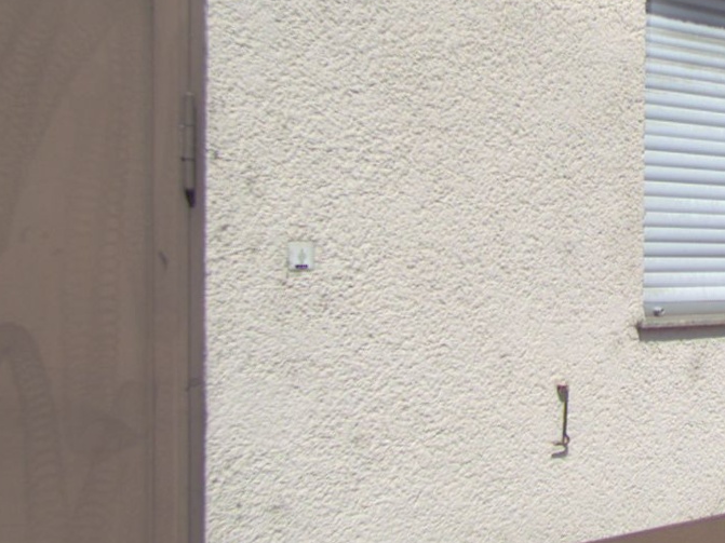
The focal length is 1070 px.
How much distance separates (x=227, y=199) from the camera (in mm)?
3115

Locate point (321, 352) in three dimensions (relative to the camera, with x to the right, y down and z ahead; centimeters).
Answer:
(-11, 23, 323)

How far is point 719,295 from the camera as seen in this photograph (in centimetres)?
403

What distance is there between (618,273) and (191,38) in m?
1.61

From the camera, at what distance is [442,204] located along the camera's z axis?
11.1 feet

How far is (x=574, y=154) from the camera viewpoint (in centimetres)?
360

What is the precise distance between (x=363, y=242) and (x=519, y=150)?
621mm

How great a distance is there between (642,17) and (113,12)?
1782 millimetres

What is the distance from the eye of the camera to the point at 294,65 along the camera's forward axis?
319cm

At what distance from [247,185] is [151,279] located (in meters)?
0.36

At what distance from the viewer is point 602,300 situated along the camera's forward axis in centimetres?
367

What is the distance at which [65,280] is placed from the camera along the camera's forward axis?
2.93m

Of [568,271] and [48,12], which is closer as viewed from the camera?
[48,12]

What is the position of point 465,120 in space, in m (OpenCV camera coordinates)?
(0.33, -0.46, 3.44)

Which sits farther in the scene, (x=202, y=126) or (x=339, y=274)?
(x=339, y=274)

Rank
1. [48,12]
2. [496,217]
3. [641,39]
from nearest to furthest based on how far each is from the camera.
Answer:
[48,12] < [496,217] < [641,39]

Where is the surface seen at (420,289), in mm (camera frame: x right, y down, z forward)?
(187, 56, 3366)

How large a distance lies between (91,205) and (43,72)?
332 millimetres

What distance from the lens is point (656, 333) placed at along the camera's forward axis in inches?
148

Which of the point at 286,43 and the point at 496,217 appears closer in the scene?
the point at 286,43

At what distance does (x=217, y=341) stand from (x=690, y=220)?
1868mm

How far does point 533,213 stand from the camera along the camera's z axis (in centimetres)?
353

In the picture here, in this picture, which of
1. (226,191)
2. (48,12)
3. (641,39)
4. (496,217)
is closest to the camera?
(48,12)
